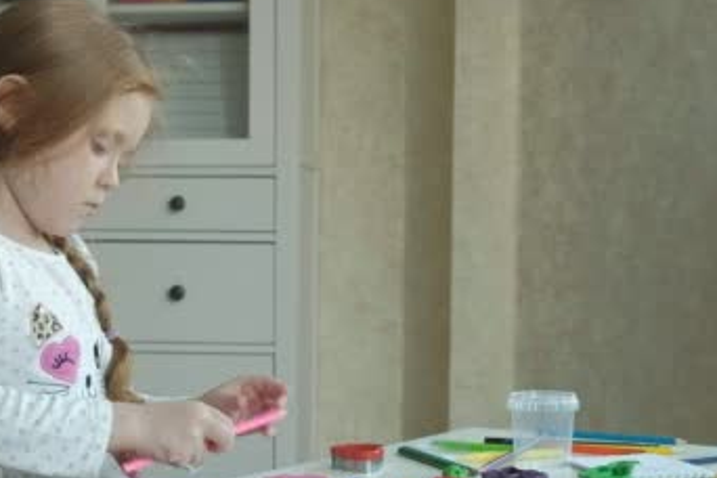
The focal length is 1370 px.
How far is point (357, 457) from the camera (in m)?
1.11
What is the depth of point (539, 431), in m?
1.21
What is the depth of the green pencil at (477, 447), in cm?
122.6
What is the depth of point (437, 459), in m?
1.15
